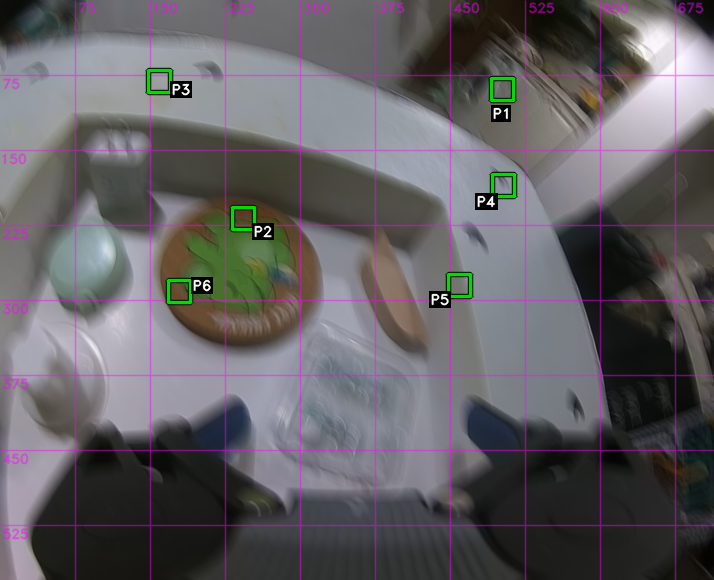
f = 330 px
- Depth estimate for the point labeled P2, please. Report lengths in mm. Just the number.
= 193
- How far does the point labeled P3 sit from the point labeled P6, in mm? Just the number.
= 266
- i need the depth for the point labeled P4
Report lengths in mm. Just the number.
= 421
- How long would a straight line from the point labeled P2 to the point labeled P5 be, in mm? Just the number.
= 141
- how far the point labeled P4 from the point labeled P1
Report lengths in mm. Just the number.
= 2187
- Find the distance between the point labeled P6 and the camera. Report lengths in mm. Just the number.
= 157
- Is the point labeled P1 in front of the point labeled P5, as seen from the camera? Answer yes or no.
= no
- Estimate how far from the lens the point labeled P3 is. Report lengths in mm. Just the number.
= 227
